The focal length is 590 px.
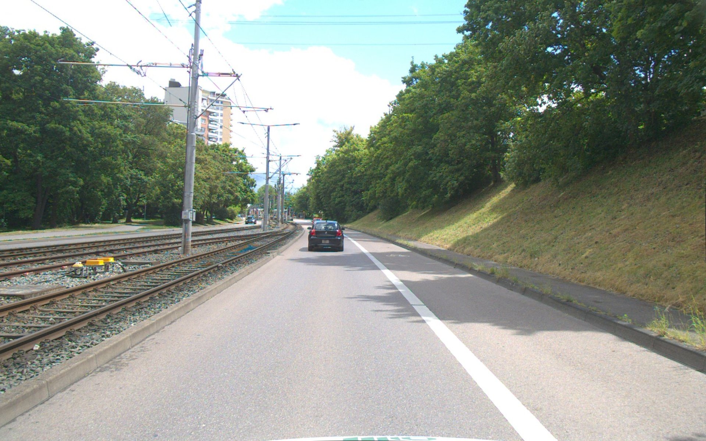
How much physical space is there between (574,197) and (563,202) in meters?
0.63

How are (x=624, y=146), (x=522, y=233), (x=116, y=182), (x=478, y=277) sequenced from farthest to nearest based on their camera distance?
(x=116, y=182)
(x=624, y=146)
(x=522, y=233)
(x=478, y=277)

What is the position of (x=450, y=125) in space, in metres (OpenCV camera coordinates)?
(6.76, -6.44, 43.87)

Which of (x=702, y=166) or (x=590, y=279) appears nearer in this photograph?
(x=590, y=279)

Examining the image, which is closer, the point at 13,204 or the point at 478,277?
the point at 478,277

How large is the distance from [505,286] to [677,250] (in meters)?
3.69

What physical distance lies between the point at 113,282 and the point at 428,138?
42.2m

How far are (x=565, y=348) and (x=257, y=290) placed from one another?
7.21 meters

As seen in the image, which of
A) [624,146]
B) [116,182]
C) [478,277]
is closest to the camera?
[478,277]

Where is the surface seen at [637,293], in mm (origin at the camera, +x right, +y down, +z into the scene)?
(5115, 1342, 10895)

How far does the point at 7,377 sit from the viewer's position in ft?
18.2

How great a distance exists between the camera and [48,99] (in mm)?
53138

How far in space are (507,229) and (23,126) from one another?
144ft

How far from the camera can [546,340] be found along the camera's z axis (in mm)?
7705

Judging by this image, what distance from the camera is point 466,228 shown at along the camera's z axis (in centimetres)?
3219

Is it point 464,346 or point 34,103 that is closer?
point 464,346

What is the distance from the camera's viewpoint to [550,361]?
656 cm

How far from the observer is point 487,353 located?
685 cm

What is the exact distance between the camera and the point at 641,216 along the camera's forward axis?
15.3 metres

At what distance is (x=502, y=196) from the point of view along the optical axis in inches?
1502

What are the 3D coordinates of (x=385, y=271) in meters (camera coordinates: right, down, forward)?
(0.77, 1.55, 17.56)

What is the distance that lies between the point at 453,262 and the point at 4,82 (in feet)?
156

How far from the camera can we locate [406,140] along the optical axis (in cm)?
5304
